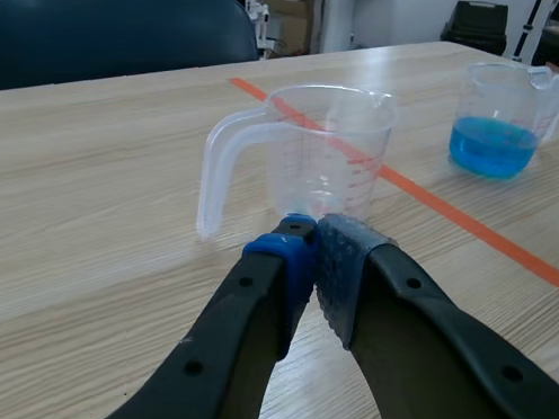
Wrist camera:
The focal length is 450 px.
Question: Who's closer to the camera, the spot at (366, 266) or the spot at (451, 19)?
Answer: the spot at (366, 266)

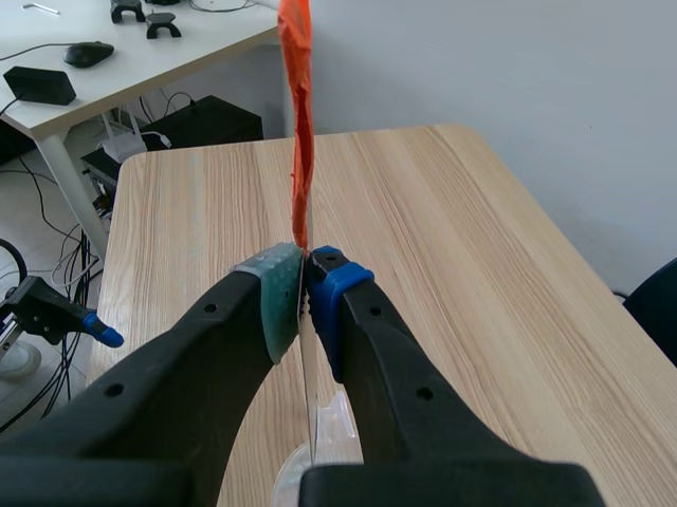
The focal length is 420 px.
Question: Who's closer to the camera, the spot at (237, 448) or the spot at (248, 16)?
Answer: the spot at (237, 448)

